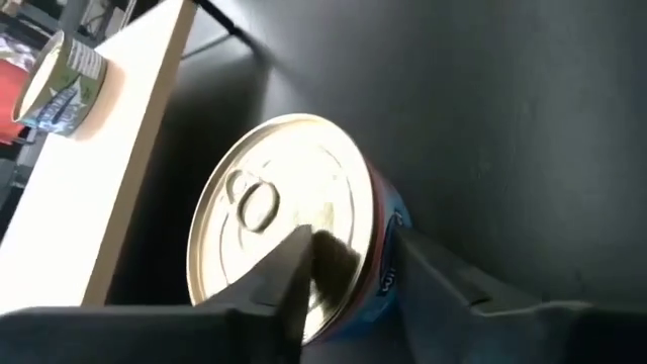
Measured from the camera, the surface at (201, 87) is 226 millimetres away.
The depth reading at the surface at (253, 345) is 40 millimetres.
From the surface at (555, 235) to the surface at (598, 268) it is 13 millimetres.
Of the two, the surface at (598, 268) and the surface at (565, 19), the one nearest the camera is the surface at (598, 268).
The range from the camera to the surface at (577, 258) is 89 millimetres.
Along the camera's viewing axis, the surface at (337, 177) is 100 millimetres out.
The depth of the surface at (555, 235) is 93 millimetres.
